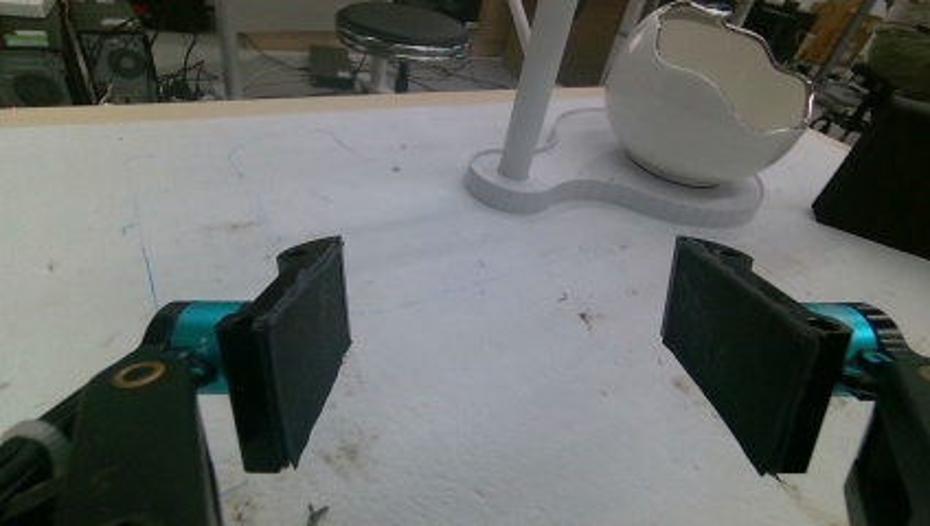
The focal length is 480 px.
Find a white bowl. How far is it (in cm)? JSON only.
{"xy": [709, 108], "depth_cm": 28.3}
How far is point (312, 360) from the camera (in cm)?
8.3
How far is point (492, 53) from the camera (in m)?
2.794
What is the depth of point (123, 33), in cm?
123.0
